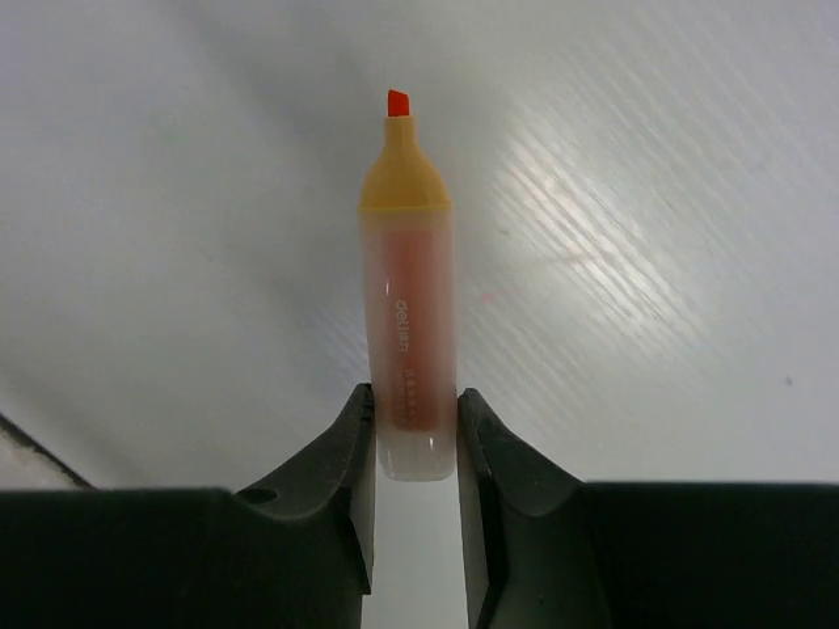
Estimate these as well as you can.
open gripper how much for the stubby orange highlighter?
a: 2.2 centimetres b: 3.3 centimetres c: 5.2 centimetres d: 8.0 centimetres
a
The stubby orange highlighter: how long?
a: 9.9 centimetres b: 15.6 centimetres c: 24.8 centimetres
a
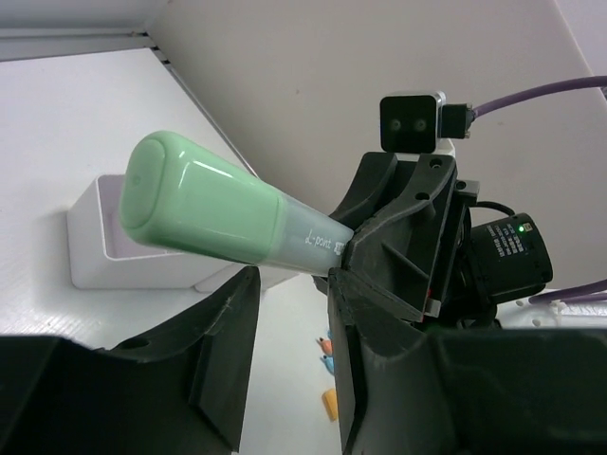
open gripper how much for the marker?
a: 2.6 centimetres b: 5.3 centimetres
a
